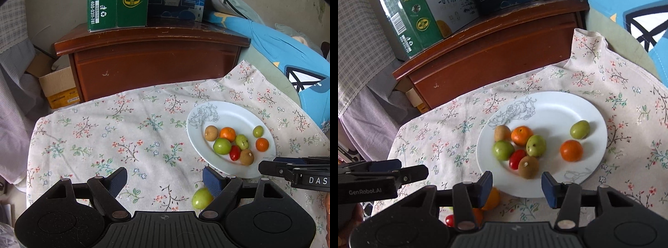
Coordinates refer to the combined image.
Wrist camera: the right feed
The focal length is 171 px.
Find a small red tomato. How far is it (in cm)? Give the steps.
Position in the image: (517, 158)
Endpoints: (510, 168), (522, 149)
Size in pixels = sqrt((522 - 510)**2 + (168 - 149)**2) = 22 px
Actual size ~ 3.0 cm
Distance from the camera = focal length * actual size / size in pixels = 171 * 3.0 / 22 = 23.3 cm
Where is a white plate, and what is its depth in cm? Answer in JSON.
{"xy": [553, 105], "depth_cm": 29.7}
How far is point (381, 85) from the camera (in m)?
0.46
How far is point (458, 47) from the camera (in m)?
0.32
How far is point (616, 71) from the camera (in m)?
0.23
